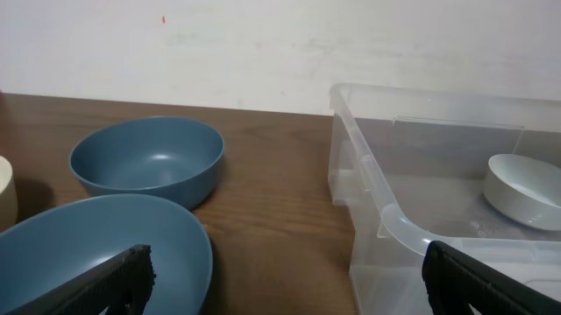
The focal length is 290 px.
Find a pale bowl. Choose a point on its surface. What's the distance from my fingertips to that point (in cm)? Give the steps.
Where the fingertips would meet: pixel (279, 258), depth ≈ 9.5 cm
Pale bowl: pixel (521, 189), depth ≈ 35.6 cm
Ahead = object depth - fingertip depth = 35.6 - 9.5 = 26.1 cm
Right of the fingertips ≈ 30.4 cm
Down from the fingertips ≈ 0.6 cm
Straight-line distance = √(ahead² + right² + down²) = √(26.1² + 30.4² + 0.6²) = 40.1 cm
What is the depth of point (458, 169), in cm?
42.7
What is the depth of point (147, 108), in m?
0.58
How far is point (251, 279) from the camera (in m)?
0.27
